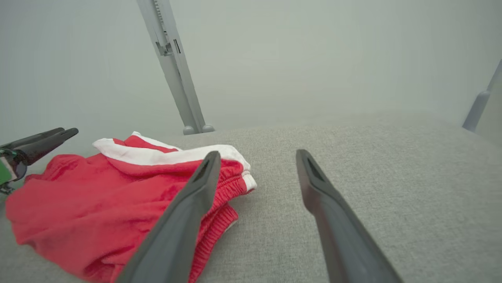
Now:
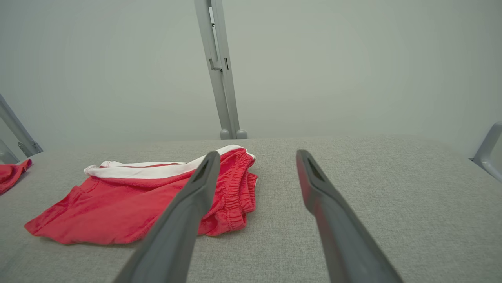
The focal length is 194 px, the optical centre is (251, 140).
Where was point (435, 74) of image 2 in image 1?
[414, 42]
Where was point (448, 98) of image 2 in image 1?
[430, 68]
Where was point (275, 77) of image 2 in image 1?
[237, 58]
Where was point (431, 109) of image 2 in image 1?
[413, 82]
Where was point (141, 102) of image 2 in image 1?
[84, 103]
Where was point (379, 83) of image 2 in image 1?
[355, 56]
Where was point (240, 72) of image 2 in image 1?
[196, 56]
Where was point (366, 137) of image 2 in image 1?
[345, 116]
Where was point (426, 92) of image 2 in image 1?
[406, 64]
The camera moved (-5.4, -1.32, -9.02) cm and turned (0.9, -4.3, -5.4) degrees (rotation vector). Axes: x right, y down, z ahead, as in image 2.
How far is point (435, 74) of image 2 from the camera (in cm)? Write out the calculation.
Same point in image 1: (414, 42)
Lens distortion: small
With the camera's turn undone = (414, 42) rotated by (-0.9, 4.3, 5.4) degrees = (448, 56)
Shift in y = 56 - 74 = -18 px
Pixels from centre = 56 - 140 = -84 px
Depth = (focal length · move down - pixels from centre · move ahead) / shift = (194 · (-1.32) - (-84) · (-9.02)) / (-18) = (-256.08 - 757.68) / (-18) = -1013.76 / (-18) = 56.3 cm
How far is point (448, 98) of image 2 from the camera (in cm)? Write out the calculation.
Same point in image 1: (430, 68)
Lens distortion: too large to triangulate
Estimated depth ≈ 58.8 cm
